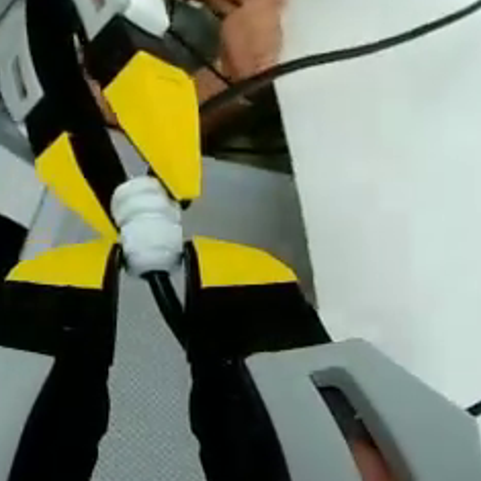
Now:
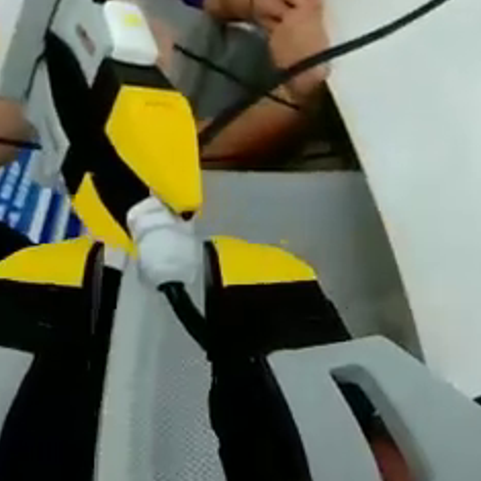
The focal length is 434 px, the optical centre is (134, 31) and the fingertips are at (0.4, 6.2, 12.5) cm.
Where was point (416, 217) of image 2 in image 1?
[346, 233]
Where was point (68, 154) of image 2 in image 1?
[38, 105]
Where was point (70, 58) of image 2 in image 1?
[66, 3]
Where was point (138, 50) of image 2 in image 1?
[152, 16]
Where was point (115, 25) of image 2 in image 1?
out of view
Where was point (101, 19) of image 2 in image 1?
out of view
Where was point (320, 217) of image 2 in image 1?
[243, 212]
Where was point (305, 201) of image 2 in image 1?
[234, 193]
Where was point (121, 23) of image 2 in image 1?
out of view
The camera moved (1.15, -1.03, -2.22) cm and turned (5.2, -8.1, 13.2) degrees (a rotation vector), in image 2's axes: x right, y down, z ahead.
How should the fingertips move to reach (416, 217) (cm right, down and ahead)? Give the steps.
Match in image 1: (346, 233)
Lens distortion: too large to triangulate
Depth ≈ 24.2 cm
Right of the camera ≈ 20.2 cm
Down from the camera ≈ 13.4 cm
Offset = (right, down, depth) - fingertips = (20.2, 13.4, 24.2) - (0.4, 6.2, 12.5) = (19.8, 7.2, 11.7) cm
Between the fingers? no
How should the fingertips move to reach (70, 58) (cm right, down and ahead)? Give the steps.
Match in image 1: (66, 3)
Lens distortion: too large to triangulate
Depth ≈ 19.8 cm
Right of the camera = (x - centre x) * depth / focal length = (70 - 134) * 19.8 / 434 = -2.9 cm
Down from the camera = (y - centre y) * depth / focal length = (58 - 31) * 19.8 / 434 = 1.2 cm
Offset = (right, down, depth) - fingertips = (-2.9, 1.2, 19.8) - (0.4, 6.2, 12.5) = (-3.3, -5.0, 7.3) cm
Between the fingers? no
